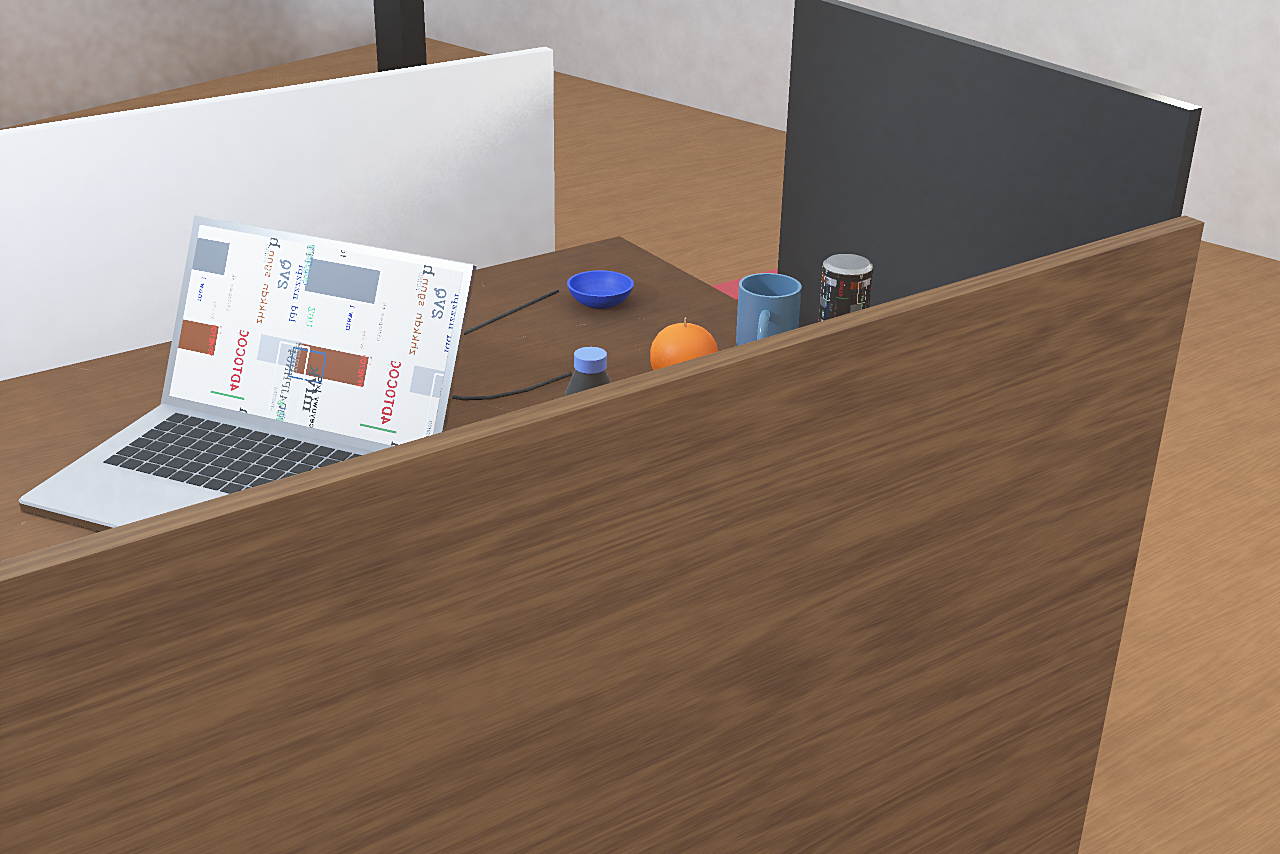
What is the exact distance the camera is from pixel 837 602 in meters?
1.22

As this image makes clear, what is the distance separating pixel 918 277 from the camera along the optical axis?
2.02 meters

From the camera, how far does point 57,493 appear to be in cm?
141.6

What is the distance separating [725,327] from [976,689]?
1.888ft

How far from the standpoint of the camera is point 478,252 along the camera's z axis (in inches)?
84.72

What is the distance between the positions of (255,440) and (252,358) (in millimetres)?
89

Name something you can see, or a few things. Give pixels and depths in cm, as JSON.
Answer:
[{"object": "laptop", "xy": [277, 372], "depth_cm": 153.3}]

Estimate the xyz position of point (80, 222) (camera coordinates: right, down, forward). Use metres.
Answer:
(-0.658, -0.240, 1.810)

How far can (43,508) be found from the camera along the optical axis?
1395 millimetres

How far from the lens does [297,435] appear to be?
152.2cm

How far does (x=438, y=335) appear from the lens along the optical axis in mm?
1475

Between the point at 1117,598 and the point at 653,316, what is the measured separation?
634 millimetres

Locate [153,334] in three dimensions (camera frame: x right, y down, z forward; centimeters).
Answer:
(-60.6, -11.5, 192.0)

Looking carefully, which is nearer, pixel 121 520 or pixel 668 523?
pixel 668 523

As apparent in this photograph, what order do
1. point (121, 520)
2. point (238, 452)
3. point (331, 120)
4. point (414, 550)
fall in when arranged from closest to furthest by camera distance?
point (414, 550) < point (121, 520) < point (238, 452) < point (331, 120)

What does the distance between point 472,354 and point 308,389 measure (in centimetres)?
24.8

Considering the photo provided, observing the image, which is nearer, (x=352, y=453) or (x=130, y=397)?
(x=352, y=453)

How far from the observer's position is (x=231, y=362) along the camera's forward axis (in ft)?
5.09
